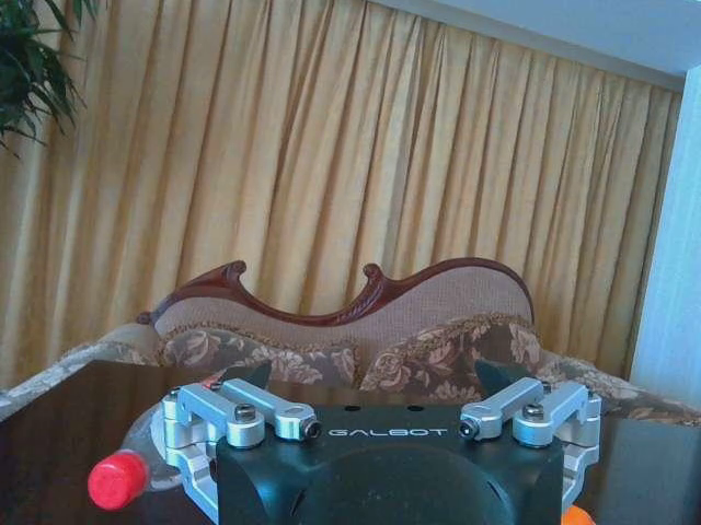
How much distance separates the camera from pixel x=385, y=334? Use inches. 71.1 inches.
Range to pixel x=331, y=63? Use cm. 229.4 centimeters.
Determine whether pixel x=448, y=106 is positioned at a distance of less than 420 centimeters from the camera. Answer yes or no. Yes.
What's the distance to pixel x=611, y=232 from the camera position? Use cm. 271.4 centimeters.
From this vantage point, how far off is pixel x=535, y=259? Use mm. 2613 millimeters.
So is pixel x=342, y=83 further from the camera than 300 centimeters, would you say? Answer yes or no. No.
